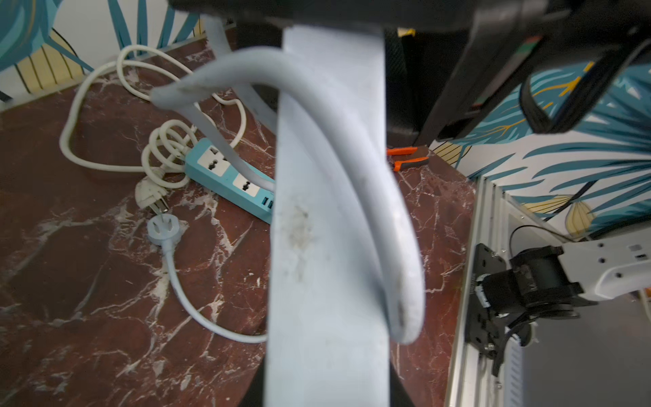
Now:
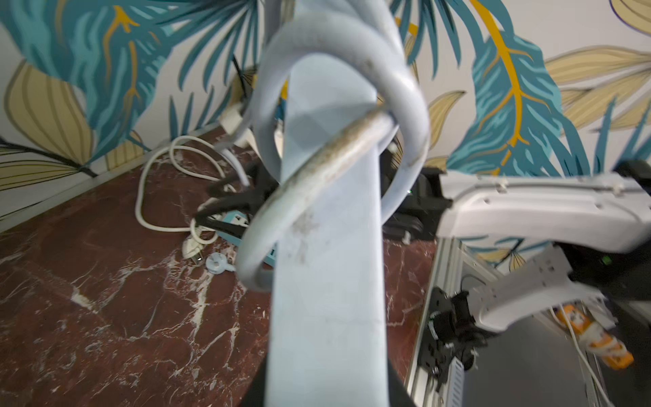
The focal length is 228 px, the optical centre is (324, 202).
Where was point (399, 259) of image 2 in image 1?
[432, 211]
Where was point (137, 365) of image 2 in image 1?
[65, 360]
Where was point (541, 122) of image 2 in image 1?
out of view
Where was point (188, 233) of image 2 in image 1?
[144, 174]
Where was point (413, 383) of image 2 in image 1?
[462, 364]
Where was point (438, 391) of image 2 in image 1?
[496, 373]
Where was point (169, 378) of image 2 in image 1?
[117, 376]
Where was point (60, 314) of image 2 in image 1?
out of view
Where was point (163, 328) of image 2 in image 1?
[108, 306]
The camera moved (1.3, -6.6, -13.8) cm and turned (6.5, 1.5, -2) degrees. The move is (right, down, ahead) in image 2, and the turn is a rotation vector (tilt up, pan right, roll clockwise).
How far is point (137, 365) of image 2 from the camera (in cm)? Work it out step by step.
Match in image 1: (65, 360)
Lens distortion: small, but non-square pixels can throw off triangulation
Depth ≈ 33.5 cm
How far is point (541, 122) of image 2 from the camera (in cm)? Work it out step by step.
Match in image 1: out of view, so can't triangulate
Depth ≈ 49.6 cm
